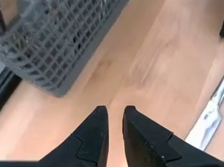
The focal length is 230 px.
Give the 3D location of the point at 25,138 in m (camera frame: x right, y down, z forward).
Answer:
(-0.118, 0.076, 0.304)

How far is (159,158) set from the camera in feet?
0.218

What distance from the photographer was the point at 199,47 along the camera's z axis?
0.972ft

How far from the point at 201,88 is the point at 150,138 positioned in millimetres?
215

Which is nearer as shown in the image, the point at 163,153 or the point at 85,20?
the point at 163,153

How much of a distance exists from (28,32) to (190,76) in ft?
0.636

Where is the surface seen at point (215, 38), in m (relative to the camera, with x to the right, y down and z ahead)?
(0.130, -0.058, 0.295)

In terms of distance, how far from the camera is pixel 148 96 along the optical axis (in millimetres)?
283

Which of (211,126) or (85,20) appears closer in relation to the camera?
(211,126)

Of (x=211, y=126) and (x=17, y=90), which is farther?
(x=17, y=90)

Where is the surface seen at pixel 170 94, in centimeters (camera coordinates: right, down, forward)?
(6.9, 1.3, 27.5)

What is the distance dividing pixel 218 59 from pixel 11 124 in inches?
11.44

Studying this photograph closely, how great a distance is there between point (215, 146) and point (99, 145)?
0.203 meters

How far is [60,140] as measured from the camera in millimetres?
288

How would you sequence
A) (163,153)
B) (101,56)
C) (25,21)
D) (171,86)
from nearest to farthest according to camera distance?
(163,153)
(25,21)
(171,86)
(101,56)

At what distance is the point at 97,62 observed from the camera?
0.334m

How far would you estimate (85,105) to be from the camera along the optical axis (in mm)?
303

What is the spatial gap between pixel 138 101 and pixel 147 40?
9.5cm

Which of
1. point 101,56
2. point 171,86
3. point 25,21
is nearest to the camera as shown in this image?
point 25,21

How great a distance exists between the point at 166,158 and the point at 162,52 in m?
0.259

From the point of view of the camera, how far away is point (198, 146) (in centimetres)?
23.9

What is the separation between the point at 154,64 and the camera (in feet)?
0.992

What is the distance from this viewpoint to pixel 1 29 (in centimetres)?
21.8
